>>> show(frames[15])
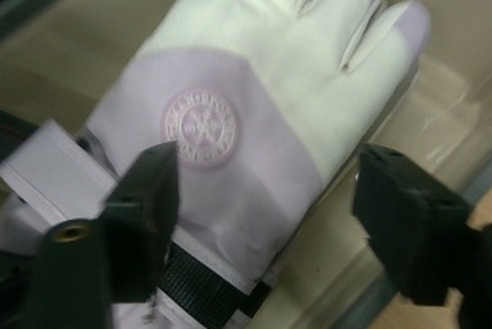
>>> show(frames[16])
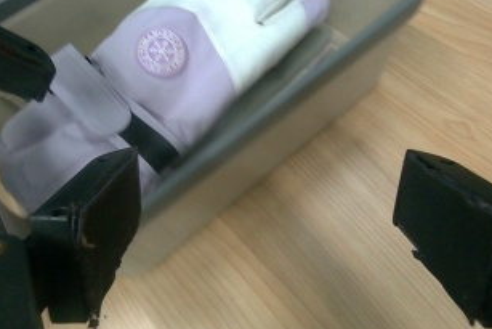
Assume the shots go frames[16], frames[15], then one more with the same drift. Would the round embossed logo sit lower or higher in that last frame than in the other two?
lower
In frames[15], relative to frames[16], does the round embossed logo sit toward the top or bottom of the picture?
bottom
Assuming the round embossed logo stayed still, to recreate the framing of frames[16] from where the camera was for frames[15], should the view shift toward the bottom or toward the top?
toward the bottom
